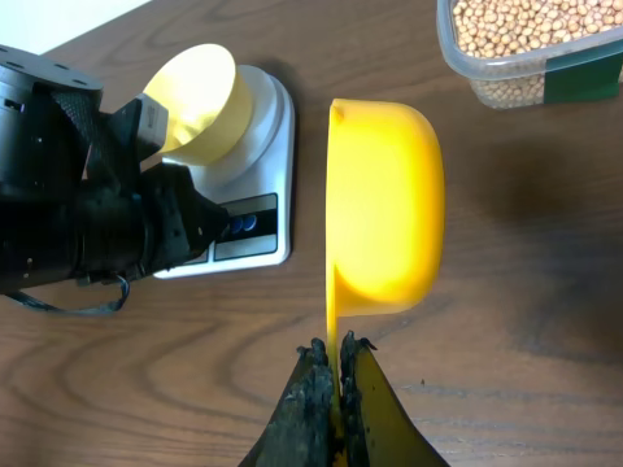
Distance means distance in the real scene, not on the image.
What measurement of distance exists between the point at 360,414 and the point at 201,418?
1.054 feet

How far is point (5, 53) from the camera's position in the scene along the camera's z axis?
0.657ft

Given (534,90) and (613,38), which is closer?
(613,38)

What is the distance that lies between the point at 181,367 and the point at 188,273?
0.085 m

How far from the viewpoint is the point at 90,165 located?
267 mm

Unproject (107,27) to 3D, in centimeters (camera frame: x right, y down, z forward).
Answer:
(-34.0, -34.3, 70.4)

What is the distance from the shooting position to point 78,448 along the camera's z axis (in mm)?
393

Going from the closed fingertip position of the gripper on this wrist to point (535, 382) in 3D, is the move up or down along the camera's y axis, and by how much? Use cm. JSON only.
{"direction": "down", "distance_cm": 5.7}

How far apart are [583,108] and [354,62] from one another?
0.701 ft

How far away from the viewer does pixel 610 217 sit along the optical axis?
0.886 feet

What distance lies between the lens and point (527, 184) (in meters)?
0.302

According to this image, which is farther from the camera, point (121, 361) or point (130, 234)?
point (121, 361)

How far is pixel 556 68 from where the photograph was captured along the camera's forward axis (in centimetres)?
25.8

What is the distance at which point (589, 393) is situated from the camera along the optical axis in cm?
24.0

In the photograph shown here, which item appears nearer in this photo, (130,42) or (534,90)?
(534,90)

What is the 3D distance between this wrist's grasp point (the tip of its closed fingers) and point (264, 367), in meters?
0.260

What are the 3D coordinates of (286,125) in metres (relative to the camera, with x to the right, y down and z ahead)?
(-0.024, -0.103, 0.400)

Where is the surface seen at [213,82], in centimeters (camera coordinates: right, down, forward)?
(-9.5, -14.7, 41.2)

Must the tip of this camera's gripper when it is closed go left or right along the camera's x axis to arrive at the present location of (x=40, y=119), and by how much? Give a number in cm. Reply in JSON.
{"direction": "left", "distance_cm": 13.1}

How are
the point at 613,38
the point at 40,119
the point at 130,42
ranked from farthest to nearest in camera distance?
the point at 130,42 → the point at 613,38 → the point at 40,119

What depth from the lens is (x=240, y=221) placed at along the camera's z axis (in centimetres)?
38.4

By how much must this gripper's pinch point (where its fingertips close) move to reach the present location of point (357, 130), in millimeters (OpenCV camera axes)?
(9, -60, 8)

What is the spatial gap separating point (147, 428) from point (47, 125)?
0.276 m

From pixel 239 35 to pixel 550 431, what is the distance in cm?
52.0

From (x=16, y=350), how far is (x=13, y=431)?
89mm

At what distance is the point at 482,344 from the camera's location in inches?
10.87

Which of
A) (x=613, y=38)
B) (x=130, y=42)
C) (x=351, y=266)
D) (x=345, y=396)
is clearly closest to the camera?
(x=345, y=396)
